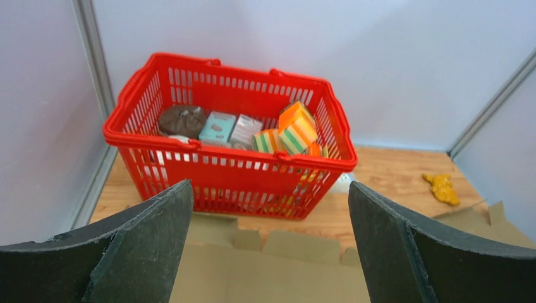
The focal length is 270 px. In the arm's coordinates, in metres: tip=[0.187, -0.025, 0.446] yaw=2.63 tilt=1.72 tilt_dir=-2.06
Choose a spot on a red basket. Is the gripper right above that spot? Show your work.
Red basket: at (251, 183)
Spot straight below the gripper: below the picture
Offset right in the picture ≈ 0.014 m
Offset up in the picture ≈ 0.266 m
Picture right, in the arm's axes = (cos(yaw), sin(yaw)) = (cos(2.63), sin(2.63)) = (-0.872, 0.490)
Picture up, in the arm's axes = (-sin(yaw), cos(yaw)) = (-0.490, -0.872)
Move = offset right × picture right + offset up × picture up = 0.014 × (-0.872, 0.490) + 0.266 × (-0.490, -0.872) = (-0.143, -0.225) m
Target = tip + move = (0.187, -0.025) + (-0.143, -0.225) = (0.044, -0.250) m
Length of the move = √((-0.143)² + (-0.225)²) = 0.267 m
Lined up (within 0.02 m)? 0.267 ≥ 0.02, so no
